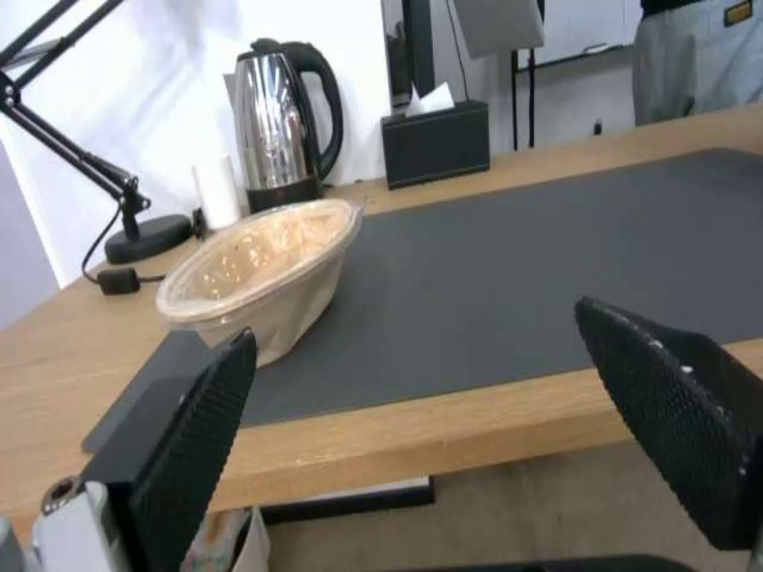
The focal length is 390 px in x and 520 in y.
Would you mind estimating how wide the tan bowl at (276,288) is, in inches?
Around 4.9 in across.
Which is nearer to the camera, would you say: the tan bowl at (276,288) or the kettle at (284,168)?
Pretty sure it's the tan bowl.
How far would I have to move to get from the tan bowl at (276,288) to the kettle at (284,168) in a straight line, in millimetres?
Roughly 481 mm.
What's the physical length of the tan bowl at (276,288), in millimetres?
Best guess, 189 mm.
